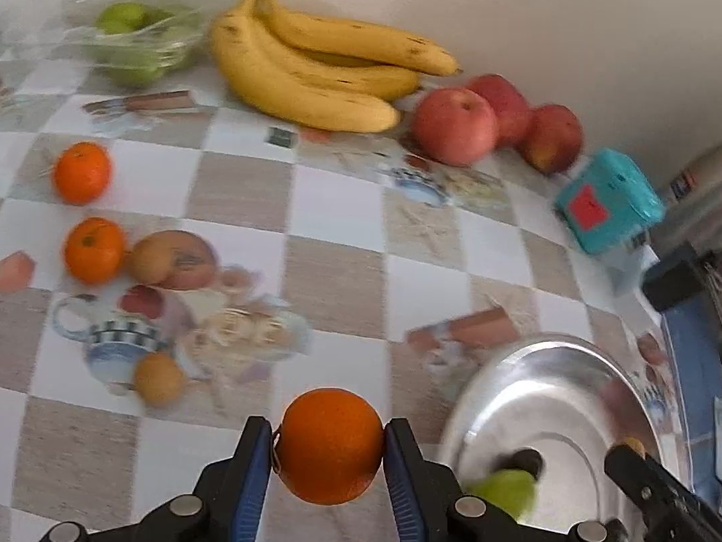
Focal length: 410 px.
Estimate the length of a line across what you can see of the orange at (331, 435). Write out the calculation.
Actual span ≈ 3.7 cm
Edge pixels: (317, 504), (341, 388)
Span in pixels = √((341 − 317)² + (504 − 388)²) = 118 px
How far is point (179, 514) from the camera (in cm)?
7.2
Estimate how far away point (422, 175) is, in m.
0.317
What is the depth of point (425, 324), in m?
0.257
